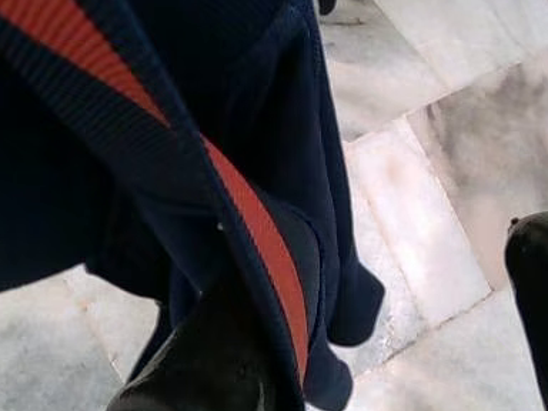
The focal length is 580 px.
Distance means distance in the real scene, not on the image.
Please determine how far apart the spot at [57, 176] and the spot at [106, 211] are.
Best guess: 16 millimetres.

How far away does the spot at [106, 211] sit from the point where this was shot?
It's about 128 millimetres away.

Is the spot at [535, 174] more remote from the camera than the spot at [14, 47]? (yes/no)
yes

Identify the one closer to the camera: the spot at [239, 391] or the spot at [57, 176].
The spot at [239, 391] is closer to the camera.

How far from the camera would you say the spot at [530, 47] is?
Around 1005 millimetres.

Is the spot at [397, 176] less than 1800 millimetres out from the lens? (yes/no)
yes

